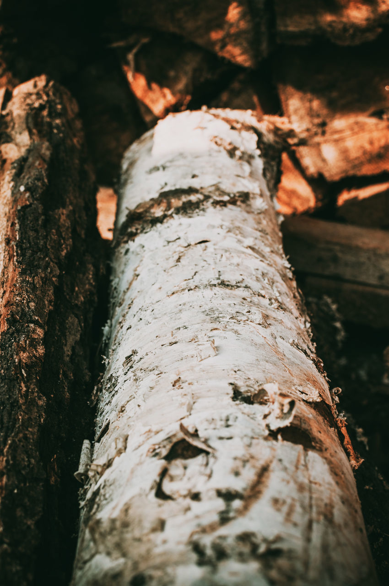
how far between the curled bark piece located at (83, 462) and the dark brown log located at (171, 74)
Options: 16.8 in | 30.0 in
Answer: 16.8 in
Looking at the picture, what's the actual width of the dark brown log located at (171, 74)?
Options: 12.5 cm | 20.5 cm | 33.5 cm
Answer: 12.5 cm
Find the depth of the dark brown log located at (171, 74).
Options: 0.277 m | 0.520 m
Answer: 0.520 m
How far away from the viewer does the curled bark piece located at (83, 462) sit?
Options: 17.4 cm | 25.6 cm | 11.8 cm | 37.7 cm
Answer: 25.6 cm
